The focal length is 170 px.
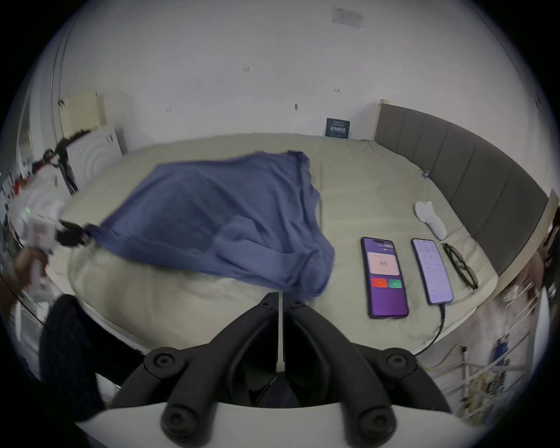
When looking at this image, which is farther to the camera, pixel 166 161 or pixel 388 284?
pixel 166 161

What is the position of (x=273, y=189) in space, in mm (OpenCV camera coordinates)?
(-17, -87, 402)

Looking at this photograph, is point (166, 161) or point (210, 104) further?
point (210, 104)

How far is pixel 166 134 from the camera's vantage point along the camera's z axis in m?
1.02

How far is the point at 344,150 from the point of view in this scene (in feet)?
2.29

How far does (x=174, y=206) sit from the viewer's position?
35.7 centimetres

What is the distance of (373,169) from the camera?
21.39 inches

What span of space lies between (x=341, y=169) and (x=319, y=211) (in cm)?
26.6

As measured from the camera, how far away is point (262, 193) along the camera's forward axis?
0.39 m

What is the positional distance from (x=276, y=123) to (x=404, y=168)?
34.08 inches

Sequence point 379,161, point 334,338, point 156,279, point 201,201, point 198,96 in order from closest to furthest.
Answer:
1. point 334,338
2. point 156,279
3. point 201,201
4. point 379,161
5. point 198,96

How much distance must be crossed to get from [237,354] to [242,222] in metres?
0.27

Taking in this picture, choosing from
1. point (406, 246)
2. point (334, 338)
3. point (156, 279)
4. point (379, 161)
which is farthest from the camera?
point (379, 161)

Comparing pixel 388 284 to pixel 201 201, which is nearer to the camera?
pixel 388 284

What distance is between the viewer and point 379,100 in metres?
0.83

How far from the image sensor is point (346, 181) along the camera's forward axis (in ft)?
1.54

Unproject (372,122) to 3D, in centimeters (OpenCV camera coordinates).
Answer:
(68.1, -75.5, 95.3)

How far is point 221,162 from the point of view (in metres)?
0.52

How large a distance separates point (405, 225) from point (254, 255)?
0.37m

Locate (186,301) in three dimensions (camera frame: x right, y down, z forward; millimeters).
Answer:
(-143, 117, 209)

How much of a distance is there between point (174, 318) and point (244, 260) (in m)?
0.14

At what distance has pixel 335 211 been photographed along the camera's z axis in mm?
372

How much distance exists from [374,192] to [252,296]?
0.43m
